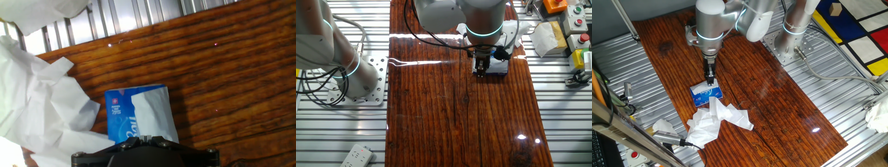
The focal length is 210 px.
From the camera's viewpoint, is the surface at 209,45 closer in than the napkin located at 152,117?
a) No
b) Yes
a

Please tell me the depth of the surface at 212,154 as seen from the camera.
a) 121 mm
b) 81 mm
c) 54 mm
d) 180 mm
a

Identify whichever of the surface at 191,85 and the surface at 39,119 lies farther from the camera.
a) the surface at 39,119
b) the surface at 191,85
b

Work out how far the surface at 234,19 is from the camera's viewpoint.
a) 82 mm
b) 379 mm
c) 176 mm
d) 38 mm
b

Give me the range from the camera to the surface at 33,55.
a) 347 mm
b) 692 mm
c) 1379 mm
a

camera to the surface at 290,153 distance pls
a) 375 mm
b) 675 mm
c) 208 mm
a

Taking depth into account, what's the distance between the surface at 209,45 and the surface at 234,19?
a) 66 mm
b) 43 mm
a

